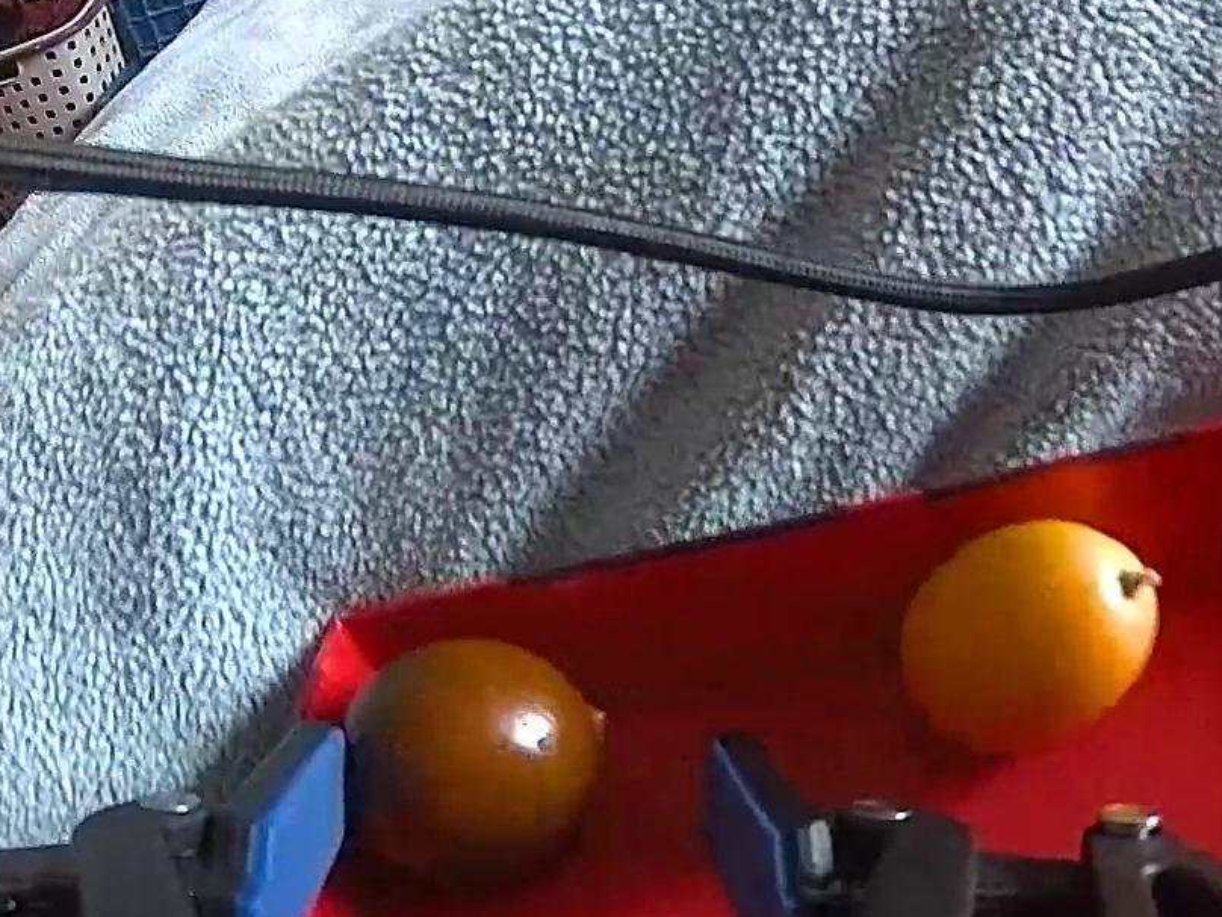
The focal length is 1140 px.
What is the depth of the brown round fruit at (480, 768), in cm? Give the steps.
Physical size ≈ 3.5 cm
Opposite edges: (464, 639), (494, 868)
Apparent size = √((494 − 464)² + (868 − 639)²) = 231 px
Depth = focal length × physical size / apparent size = 1140 × 3.5 / 231 = 17.3 cm
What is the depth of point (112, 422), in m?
0.170
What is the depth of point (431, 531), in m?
0.184
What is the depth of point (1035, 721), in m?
0.149
